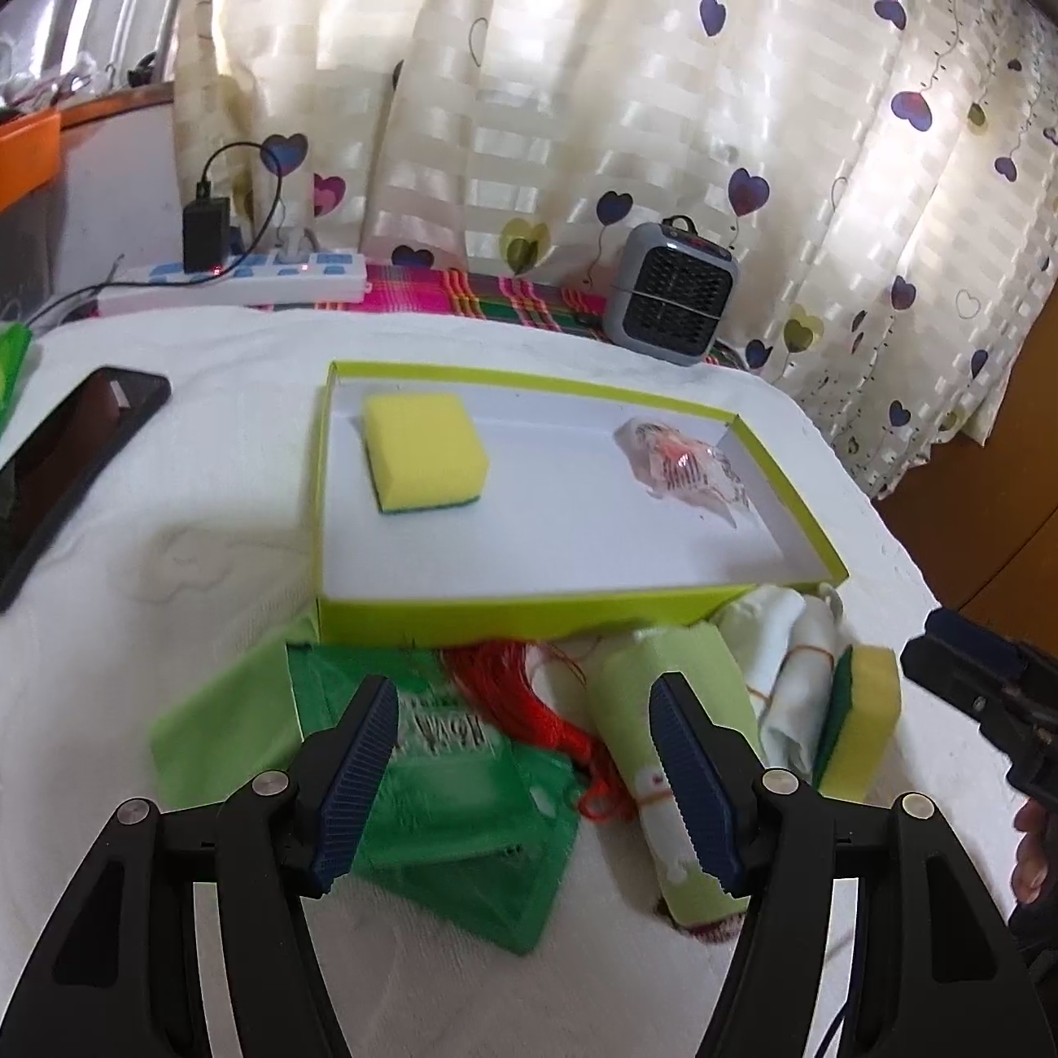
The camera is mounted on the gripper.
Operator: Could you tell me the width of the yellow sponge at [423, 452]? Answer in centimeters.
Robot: approx. 5.2 cm
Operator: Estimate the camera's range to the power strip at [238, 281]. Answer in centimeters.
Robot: approx. 32.2 cm
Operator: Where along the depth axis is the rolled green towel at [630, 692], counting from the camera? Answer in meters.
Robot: approx. 0.159 m
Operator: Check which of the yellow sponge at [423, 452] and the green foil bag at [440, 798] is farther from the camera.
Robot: the yellow sponge
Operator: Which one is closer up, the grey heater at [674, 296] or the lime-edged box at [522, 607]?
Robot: the lime-edged box
